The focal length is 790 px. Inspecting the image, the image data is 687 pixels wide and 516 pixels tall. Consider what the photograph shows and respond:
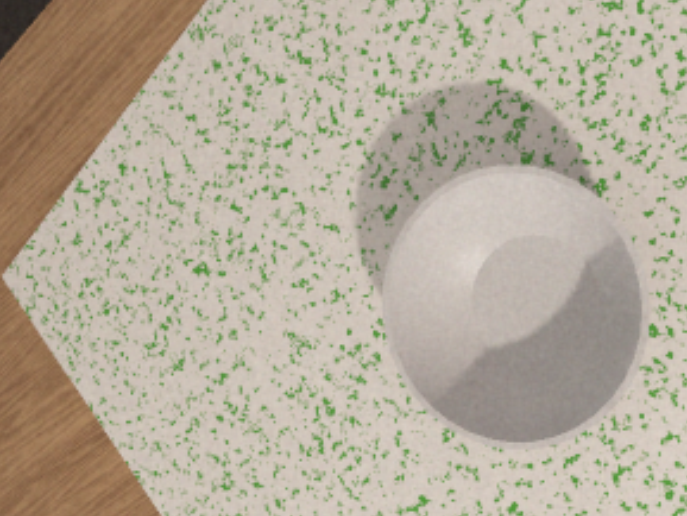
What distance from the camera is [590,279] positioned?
0.311 m

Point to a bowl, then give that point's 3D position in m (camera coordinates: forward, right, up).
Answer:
(517, 307), at (0.329, 0.076, -0.022)

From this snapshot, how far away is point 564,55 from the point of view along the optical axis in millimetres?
320

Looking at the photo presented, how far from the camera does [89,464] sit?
1.563 feet

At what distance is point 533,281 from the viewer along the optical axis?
12.78 inches

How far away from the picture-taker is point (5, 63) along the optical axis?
0.498 m
